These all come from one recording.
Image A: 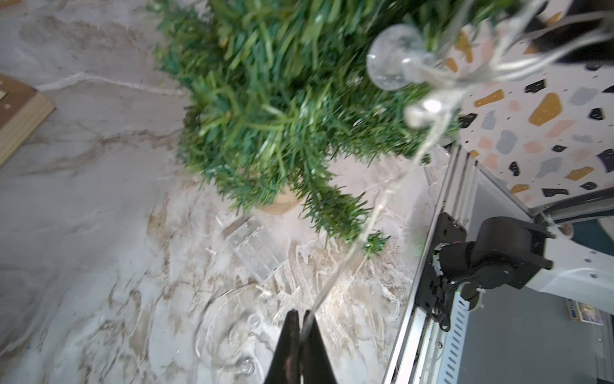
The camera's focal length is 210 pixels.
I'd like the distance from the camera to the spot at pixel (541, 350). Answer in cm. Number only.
45.1
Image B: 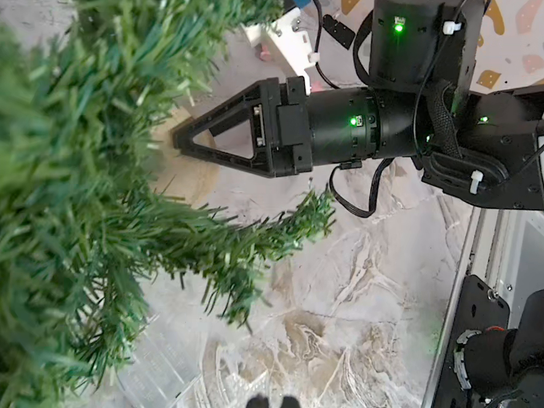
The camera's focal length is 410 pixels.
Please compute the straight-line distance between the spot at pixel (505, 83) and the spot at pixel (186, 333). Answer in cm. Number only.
50.7
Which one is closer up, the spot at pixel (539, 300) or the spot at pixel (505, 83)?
spot at pixel (539, 300)
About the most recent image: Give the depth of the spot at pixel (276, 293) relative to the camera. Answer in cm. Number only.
40.4
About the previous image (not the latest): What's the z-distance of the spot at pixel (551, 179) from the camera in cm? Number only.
49.6
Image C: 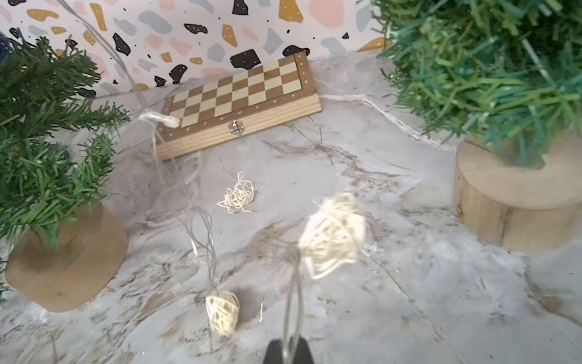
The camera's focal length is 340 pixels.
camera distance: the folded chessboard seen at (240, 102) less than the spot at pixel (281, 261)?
no
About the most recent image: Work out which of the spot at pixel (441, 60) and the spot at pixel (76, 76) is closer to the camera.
spot at pixel (441, 60)
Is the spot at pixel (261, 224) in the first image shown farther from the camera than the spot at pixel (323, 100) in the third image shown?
no
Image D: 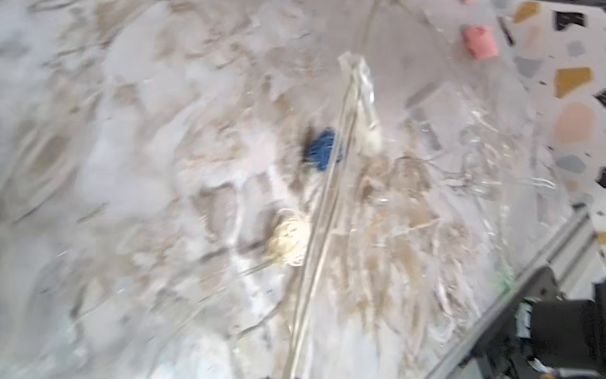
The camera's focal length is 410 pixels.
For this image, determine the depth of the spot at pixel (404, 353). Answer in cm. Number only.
34.7
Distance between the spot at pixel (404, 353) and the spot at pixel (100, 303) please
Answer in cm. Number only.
24.2
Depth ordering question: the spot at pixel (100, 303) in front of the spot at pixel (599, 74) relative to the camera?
yes
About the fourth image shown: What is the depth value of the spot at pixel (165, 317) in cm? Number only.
23.1
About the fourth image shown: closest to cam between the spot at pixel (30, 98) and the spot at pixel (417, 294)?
spot at pixel (30, 98)
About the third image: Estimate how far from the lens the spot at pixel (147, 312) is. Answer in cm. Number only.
33.0
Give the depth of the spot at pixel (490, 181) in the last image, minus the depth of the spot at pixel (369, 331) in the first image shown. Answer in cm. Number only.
17.1
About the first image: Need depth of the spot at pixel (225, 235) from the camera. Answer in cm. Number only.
30.2
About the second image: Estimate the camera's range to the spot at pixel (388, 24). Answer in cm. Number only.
24.6
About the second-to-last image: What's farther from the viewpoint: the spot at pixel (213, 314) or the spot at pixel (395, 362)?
spot at pixel (213, 314)
